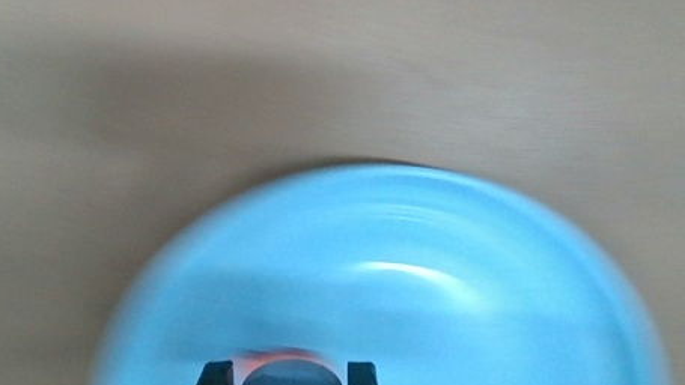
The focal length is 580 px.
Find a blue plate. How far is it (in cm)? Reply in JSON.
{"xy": [502, 330], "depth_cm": 21.3}
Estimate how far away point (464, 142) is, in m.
0.214
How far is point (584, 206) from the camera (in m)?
0.219
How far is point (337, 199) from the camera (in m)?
0.199
